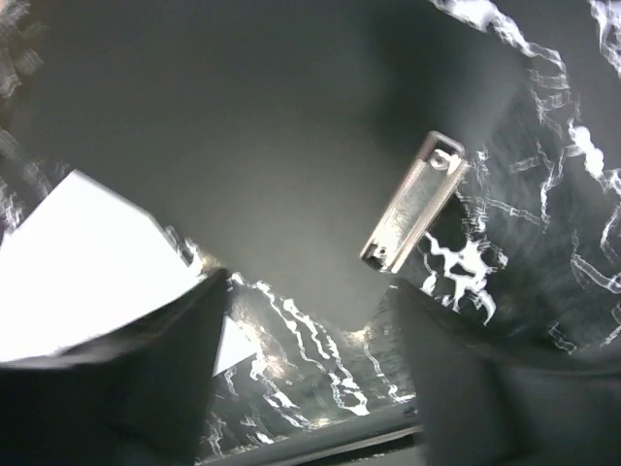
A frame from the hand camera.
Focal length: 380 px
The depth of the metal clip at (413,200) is 25.2cm.
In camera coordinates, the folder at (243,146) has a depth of 26.6cm.
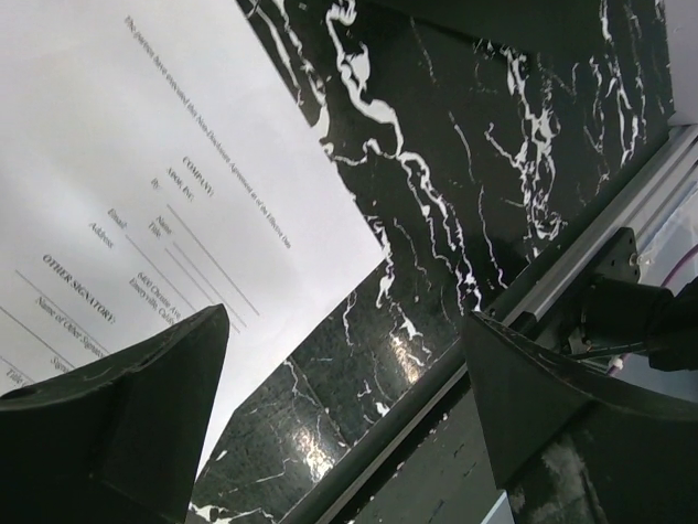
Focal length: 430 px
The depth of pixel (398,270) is 27.9cm.
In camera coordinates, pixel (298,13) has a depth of 21.9cm.
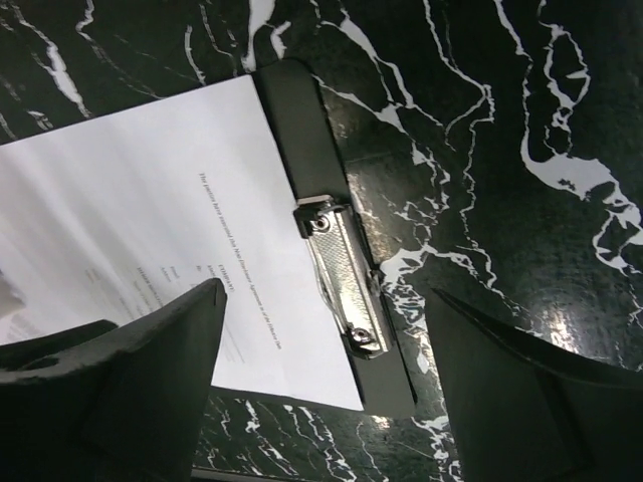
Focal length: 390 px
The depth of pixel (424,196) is 16.8cm.
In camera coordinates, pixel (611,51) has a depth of 12.1cm.
